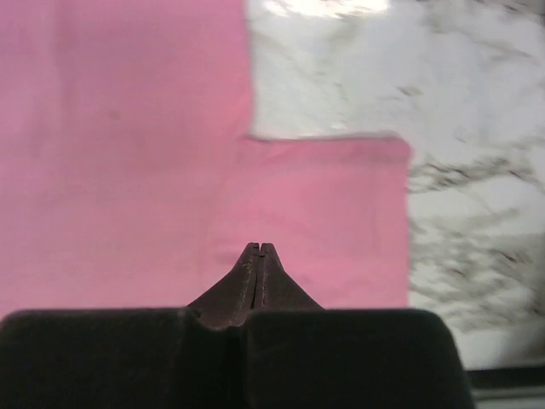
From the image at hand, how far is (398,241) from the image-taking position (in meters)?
0.247

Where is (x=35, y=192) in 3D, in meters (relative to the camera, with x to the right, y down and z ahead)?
(-0.150, -0.008, 0.208)

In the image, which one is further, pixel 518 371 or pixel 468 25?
pixel 518 371

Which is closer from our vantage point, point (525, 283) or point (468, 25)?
point (468, 25)

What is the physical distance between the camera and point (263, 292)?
89mm

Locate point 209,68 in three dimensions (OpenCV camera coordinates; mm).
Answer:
(-36, -76, 184)

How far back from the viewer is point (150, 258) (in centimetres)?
23.6

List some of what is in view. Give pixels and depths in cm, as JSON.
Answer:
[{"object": "sleeve", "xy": [341, 204], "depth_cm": 22.9}]

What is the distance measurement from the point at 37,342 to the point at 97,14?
0.188 metres

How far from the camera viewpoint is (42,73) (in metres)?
0.178

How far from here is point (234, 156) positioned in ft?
0.681

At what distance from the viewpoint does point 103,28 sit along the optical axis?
17.1 cm

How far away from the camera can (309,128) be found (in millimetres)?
204

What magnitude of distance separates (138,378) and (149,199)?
0.655 ft

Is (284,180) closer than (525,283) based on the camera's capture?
Yes

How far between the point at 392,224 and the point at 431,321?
218mm

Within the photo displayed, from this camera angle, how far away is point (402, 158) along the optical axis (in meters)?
0.217

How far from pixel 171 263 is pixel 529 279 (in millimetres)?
289
